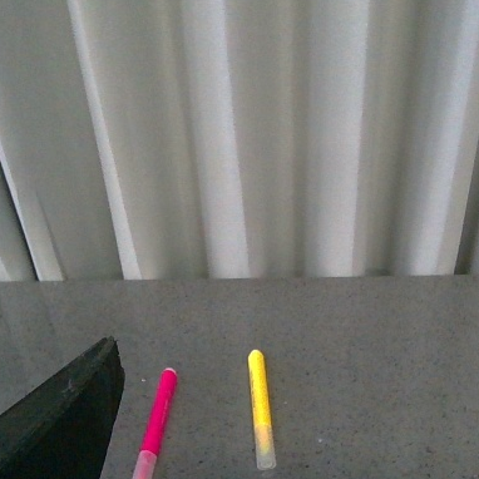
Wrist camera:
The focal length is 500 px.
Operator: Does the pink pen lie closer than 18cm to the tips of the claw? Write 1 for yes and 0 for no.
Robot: 0
